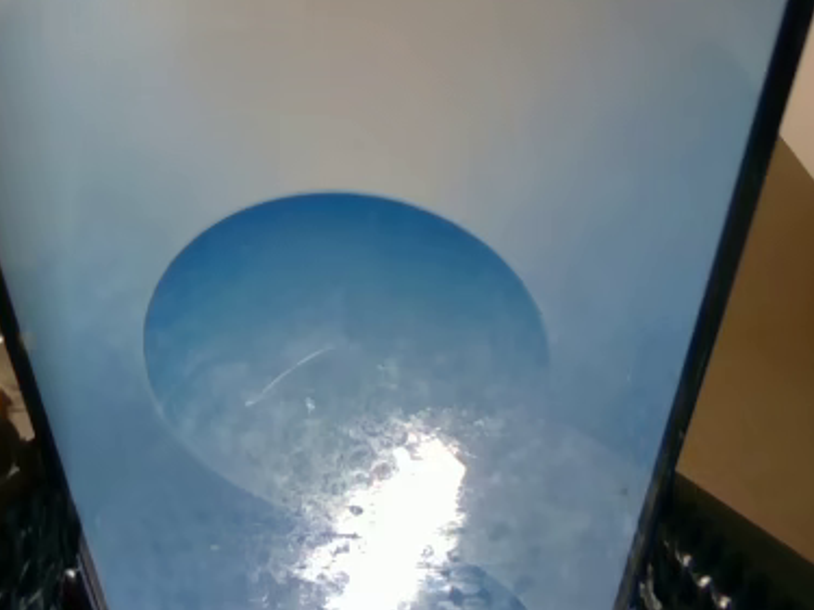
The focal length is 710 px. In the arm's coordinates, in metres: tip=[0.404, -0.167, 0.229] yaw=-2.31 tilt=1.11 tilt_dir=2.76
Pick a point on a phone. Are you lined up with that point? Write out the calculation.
Phone: at (357, 105)
Where the gripper would land if it went straight down: (347, 504)
Offset right in the image ≈ 0.026 m
Offset up in the image ≈ 0.037 m
Image right, in the arm's axes = (cos(yaw), sin(yaw)) = (cos(-2.31), sin(-2.31)) = (-0.674, -0.739)
Image up, in the arm's axes = (-sin(yaw), cos(yaw)) = (0.739, -0.674)
Move = offset right · image right + offset up · image up = 0.026 · (-0.674, -0.739) + 0.037 · (0.739, -0.674) = (0.010, -0.044) m
Goal = tip + move = (0.404, -0.167) + (0.010, -0.044) = (0.414, -0.211) m
Distance to move = √(0.010² + (-0.044)²) = 0.045 m
Lined up (within 0.02 m)? 0.045 ≥ 0.02, so no
